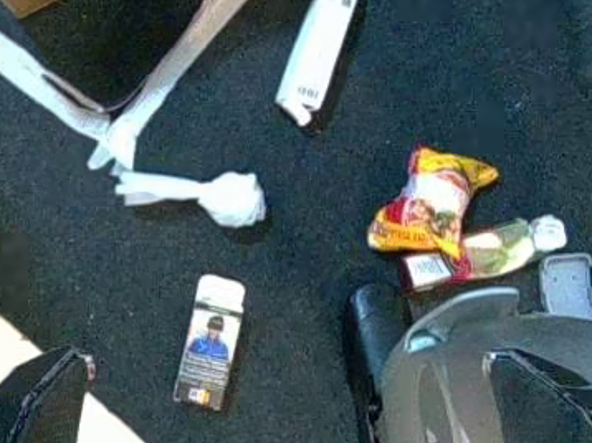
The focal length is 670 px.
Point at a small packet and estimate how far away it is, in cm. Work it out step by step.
Pixel: (422, 219)
Opposite edges: (411, 250), (455, 155)
Size in pixels = √((455 - 411)² + (250 - 155)²) = 105 px
Actual size ≈ 9.5 cm
Distance from the camera = focal length · actual size / size in pixels = 670 · 9.5 / 105 = 60.6 cm
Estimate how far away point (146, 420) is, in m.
0.661
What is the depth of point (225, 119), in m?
0.645
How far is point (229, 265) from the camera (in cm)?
65.1
